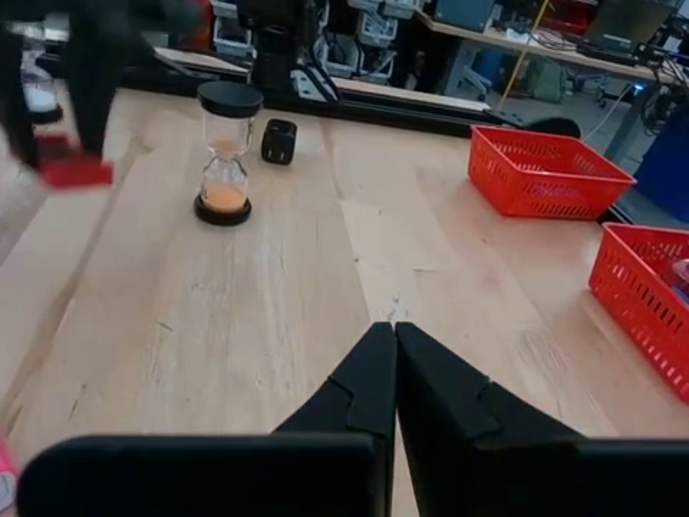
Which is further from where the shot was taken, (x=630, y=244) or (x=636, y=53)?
(x=636, y=53)

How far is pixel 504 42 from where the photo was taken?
1920 mm

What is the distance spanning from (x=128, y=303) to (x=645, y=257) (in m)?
0.408

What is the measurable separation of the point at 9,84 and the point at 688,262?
47.8 centimetres

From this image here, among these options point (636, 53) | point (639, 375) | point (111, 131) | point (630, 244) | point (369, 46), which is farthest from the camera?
point (636, 53)

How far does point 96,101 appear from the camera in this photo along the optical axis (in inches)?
10.81

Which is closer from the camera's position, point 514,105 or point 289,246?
point 289,246

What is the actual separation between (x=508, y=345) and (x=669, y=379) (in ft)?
0.378

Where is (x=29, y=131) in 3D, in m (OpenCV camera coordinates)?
(-0.167, -0.067, 0.246)

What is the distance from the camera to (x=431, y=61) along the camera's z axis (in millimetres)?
2229

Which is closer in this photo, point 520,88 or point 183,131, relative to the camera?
point 183,131

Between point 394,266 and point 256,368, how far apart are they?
5.90 inches

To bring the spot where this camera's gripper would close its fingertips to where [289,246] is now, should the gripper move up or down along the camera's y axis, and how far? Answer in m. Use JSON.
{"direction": "up", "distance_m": 0.029}

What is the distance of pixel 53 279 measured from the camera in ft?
0.941

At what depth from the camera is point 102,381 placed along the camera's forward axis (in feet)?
0.777

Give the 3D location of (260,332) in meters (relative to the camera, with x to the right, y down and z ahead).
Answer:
(-0.051, 0.045, 0.286)

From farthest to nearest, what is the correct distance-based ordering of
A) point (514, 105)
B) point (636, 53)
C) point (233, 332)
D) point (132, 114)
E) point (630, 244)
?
1. point (514, 105)
2. point (636, 53)
3. point (132, 114)
4. point (630, 244)
5. point (233, 332)

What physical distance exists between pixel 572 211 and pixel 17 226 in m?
0.501

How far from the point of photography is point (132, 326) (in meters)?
0.270

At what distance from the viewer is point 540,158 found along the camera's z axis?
0.564 metres

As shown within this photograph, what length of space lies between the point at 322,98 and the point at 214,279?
366mm

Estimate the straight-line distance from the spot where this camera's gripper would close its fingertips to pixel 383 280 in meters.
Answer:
0.245

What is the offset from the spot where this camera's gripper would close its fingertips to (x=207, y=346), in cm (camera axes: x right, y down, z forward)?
(-9.1, 3.2, 16.0)

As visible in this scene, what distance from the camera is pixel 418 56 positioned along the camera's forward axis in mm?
2183

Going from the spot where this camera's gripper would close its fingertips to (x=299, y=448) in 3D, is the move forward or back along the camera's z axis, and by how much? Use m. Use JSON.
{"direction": "back", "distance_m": 0.074}

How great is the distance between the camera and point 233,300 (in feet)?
0.994

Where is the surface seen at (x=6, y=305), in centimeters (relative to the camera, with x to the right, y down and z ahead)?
(-19.3, 2.7, 26.4)
